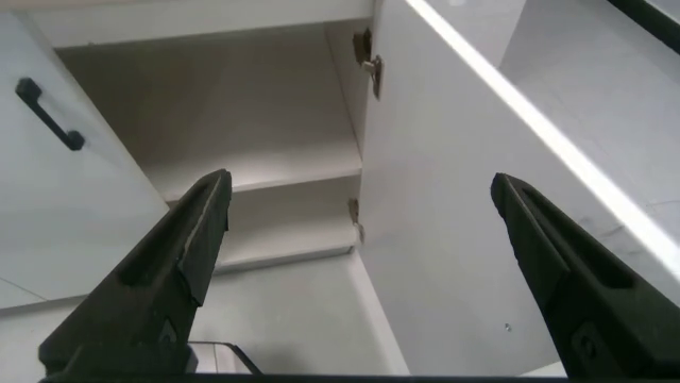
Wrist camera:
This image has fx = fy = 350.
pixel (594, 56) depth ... 1.559 m.
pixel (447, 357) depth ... 0.503 m.
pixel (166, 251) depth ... 0.087 m.
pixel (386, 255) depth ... 0.679 m.
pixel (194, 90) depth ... 0.796 m.
